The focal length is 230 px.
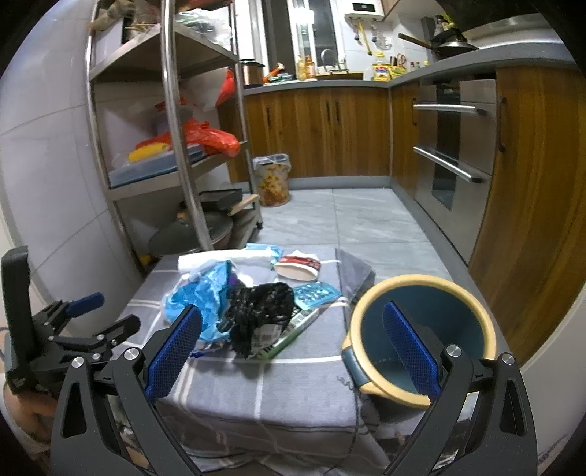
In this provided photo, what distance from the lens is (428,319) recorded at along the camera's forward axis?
0.40 metres

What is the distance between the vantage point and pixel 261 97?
4.247 ft

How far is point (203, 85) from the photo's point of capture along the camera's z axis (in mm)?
841

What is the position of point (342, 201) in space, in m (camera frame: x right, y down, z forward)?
(0.311, -0.265, 1.412)

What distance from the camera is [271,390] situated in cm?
26.7

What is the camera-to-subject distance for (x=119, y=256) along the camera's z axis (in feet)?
2.12

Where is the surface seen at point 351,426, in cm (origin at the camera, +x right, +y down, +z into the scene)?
(7.5, 24.3, 21.7)

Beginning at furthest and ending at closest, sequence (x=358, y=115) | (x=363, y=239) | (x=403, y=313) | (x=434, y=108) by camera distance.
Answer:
(x=358, y=115) → (x=363, y=239) → (x=434, y=108) → (x=403, y=313)

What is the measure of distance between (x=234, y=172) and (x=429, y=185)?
1350 mm

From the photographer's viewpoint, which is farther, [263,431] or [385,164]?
[385,164]

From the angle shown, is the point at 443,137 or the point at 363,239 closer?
the point at 443,137

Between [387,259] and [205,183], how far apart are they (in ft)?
3.61

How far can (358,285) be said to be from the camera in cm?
55.5

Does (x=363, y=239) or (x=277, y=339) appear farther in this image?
(x=363, y=239)

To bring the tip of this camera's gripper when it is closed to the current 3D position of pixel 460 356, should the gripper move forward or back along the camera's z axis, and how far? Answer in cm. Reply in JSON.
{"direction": "back", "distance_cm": 7.0}

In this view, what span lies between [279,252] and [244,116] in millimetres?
723

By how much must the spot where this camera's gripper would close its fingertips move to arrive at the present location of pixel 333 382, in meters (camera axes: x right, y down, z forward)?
(0.054, 0.160, 0.140)

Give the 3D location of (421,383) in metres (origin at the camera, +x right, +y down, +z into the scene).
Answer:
(0.049, 0.055, 0.065)

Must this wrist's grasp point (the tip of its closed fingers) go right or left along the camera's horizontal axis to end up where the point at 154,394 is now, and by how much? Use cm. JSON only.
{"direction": "left", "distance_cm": 5.2}

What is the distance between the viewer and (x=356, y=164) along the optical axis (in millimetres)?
1487

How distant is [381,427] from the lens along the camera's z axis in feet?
1.04

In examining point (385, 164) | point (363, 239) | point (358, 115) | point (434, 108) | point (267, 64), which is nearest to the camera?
point (434, 108)

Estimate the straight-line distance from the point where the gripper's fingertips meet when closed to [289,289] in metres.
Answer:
0.20

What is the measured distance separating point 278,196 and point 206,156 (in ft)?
2.58

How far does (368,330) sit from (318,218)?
2.890 ft

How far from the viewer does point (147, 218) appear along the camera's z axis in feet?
2.62

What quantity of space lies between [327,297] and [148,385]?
0.36 meters
